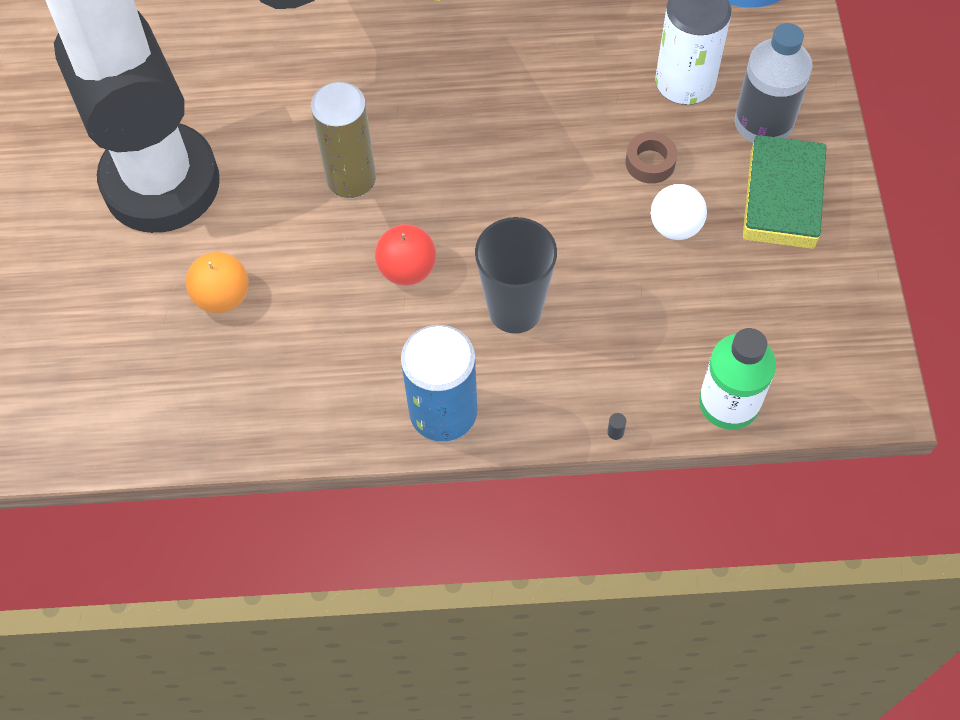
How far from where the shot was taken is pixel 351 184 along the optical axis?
138.1 cm

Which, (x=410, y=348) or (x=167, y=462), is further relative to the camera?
(x=167, y=462)

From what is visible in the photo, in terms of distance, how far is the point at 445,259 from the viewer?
4.505 feet

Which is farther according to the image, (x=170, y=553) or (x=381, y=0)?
(x=170, y=553)

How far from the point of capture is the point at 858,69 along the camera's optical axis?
230.4cm

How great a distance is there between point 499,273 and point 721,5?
0.359 m

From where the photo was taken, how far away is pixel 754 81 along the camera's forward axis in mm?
1357

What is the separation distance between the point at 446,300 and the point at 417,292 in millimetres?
31

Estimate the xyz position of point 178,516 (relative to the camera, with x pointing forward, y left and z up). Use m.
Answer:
(1.956, 0.442, -0.229)

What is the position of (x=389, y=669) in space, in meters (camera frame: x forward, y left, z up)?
(1.214, 0.082, -0.281)

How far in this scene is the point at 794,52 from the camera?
1322 mm

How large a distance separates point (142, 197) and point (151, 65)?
187mm

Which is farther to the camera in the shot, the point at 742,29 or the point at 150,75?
the point at 742,29

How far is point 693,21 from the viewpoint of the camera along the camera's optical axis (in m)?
1.352

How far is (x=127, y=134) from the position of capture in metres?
1.253

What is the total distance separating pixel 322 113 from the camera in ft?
4.244

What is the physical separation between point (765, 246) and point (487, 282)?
31.7 centimetres
